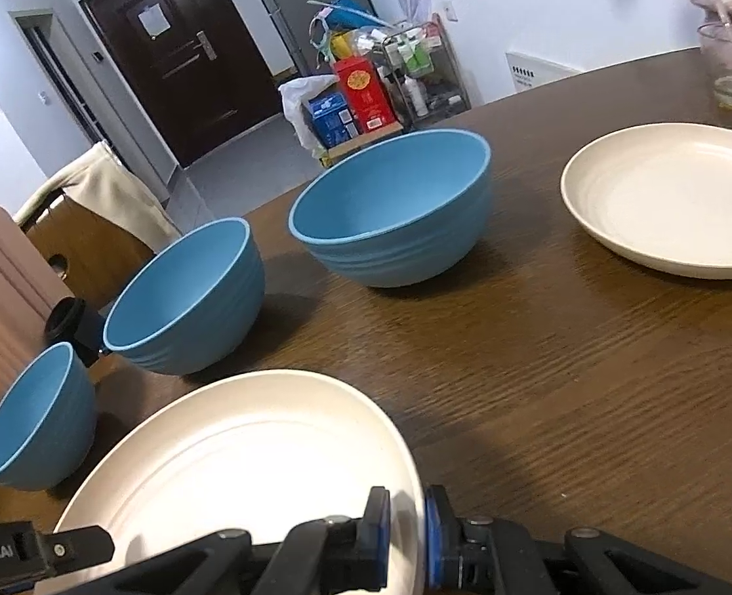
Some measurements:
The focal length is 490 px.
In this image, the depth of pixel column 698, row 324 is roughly 22.8 centimetres.
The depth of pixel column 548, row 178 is 39.6 centimetres.
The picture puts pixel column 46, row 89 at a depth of 256.7 centimetres.
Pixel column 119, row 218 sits 68.6 centimetres from the camera.
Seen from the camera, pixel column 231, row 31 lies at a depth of 405.5 centimetres.
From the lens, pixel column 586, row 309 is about 27.1 centimetres away.
